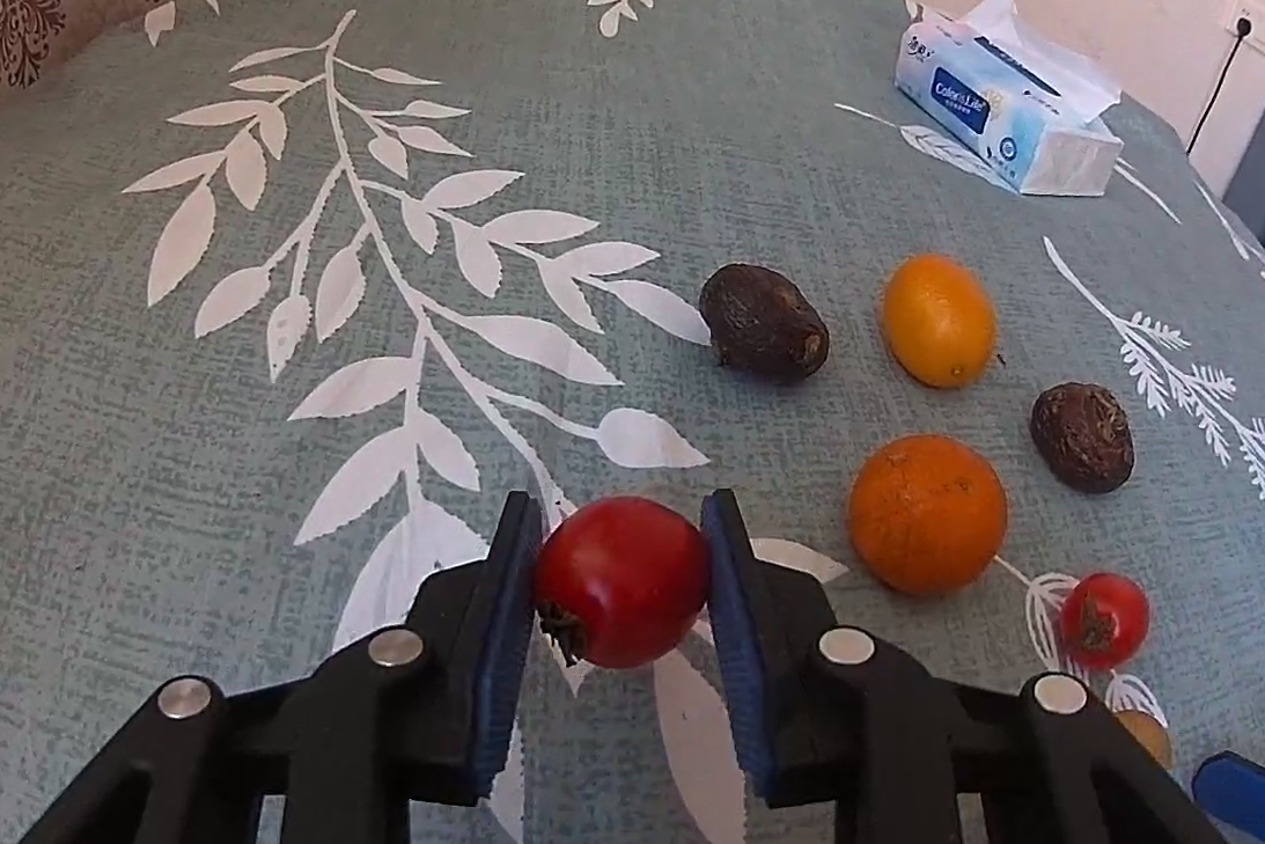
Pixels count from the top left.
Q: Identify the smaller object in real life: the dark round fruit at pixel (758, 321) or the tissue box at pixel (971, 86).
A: dark round fruit
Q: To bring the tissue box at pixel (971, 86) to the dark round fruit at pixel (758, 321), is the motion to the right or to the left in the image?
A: left
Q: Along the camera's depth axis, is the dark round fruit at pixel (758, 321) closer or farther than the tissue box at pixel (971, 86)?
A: closer
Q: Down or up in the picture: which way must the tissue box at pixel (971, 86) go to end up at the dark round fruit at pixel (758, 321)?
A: down
